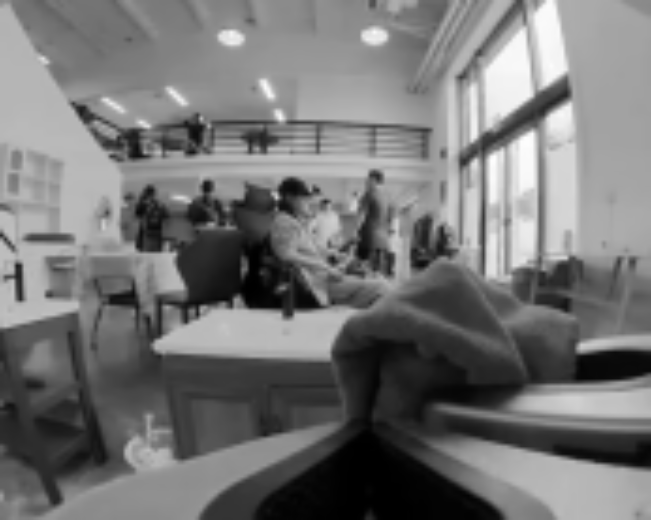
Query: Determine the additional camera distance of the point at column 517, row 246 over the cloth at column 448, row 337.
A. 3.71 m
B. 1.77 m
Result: A. 3.71 m
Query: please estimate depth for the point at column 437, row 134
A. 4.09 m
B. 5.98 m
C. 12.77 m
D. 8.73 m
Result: B. 5.98 m
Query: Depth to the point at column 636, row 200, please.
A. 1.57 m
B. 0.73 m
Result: A. 1.57 m
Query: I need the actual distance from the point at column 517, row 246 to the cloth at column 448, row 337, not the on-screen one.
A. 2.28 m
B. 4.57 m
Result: B. 4.57 m
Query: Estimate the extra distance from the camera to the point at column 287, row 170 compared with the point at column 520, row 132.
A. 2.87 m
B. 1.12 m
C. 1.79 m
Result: A. 2.87 m
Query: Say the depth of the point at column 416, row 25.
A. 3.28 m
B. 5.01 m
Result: B. 5.01 m
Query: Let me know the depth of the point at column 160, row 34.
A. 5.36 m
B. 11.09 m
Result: A. 5.36 m
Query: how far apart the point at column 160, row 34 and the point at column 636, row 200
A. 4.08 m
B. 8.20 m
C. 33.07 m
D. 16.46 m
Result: B. 8.20 m
